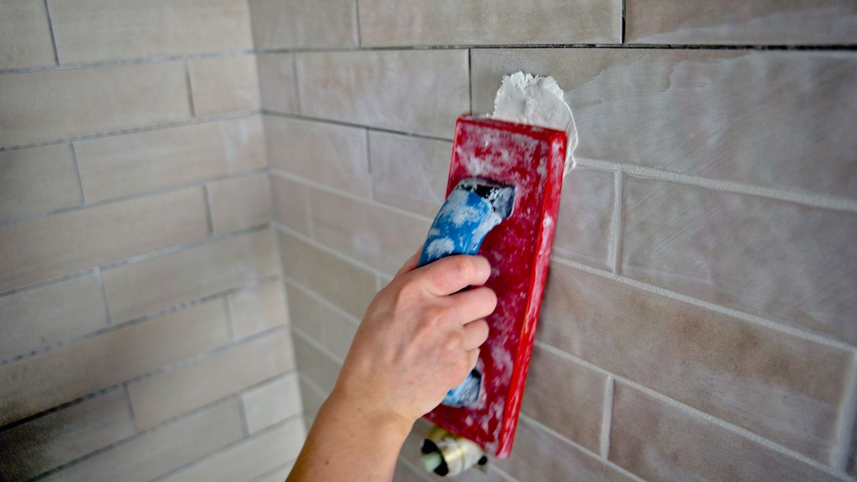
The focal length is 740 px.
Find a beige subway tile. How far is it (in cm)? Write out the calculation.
Pixel: (701, 357)
Edges: (544, 300), (837, 408)
Apparent size = sqrt((837 - 544)^2 + (408 - 300)^2) = 312 px
Real size: about 22.0 cm
Depth = focal length * real size / apparent size = 740 * 22.0 / 312 = 52.2 cm
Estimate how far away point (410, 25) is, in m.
0.69
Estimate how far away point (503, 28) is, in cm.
59.9
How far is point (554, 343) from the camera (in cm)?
62.8
